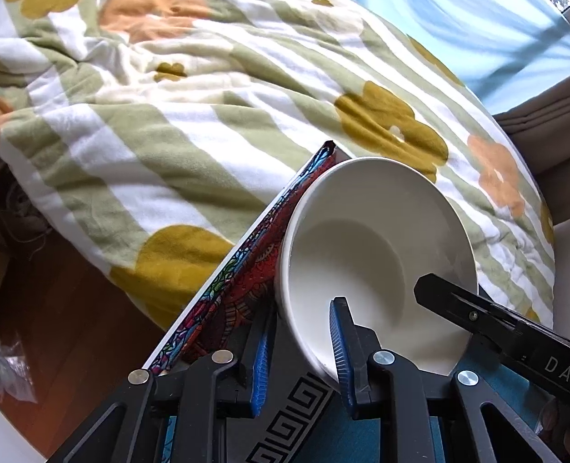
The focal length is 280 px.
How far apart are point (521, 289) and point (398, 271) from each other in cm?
75.6

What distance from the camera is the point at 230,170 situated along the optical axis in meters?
0.392

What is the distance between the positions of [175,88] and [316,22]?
0.458 metres

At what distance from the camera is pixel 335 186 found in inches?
5.33

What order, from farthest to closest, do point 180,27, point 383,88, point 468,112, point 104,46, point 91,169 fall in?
1. point 468,112
2. point 383,88
3. point 180,27
4. point 104,46
5. point 91,169

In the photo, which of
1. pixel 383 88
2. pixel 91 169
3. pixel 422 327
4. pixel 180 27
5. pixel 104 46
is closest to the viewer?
pixel 422 327

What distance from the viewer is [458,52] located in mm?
846

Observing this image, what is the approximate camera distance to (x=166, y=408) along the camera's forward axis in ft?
0.211

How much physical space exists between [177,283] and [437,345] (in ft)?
1.071

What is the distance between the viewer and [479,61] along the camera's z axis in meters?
0.816

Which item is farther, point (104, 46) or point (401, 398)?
point (104, 46)

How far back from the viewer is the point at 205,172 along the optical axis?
0.384 m

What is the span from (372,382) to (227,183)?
357mm

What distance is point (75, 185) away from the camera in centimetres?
34.6

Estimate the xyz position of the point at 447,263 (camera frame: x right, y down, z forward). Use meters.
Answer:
(0.098, 0.019, 0.148)

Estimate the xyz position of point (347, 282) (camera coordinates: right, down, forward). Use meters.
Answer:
(0.036, 0.030, 0.158)

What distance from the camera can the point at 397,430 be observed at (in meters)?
0.048

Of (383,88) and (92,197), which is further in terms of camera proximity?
(383,88)

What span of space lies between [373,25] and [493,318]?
93.4 cm

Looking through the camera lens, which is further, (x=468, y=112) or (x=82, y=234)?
(x=468, y=112)

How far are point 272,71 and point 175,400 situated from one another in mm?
568

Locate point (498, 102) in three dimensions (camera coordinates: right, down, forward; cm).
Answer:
(94.0, -59.0, 87.7)

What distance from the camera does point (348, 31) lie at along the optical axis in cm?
63.9
